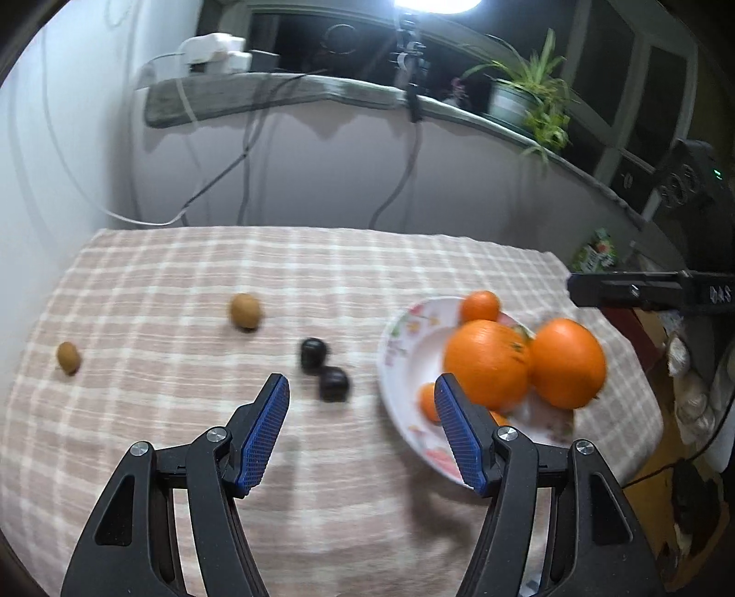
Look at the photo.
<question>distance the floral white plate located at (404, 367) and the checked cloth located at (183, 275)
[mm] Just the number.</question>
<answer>230</answer>
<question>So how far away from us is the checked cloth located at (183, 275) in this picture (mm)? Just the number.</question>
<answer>246</answer>
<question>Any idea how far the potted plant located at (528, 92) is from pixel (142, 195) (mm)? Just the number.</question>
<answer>805</answer>
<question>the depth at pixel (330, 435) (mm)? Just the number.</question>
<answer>174</answer>
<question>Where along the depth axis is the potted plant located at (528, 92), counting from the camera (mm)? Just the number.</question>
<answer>394</answer>
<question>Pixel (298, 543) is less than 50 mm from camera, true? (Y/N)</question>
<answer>N</answer>
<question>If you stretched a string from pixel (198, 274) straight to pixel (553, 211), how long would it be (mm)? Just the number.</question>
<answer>781</answer>
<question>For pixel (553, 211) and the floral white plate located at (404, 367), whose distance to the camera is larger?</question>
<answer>pixel (553, 211)</answer>
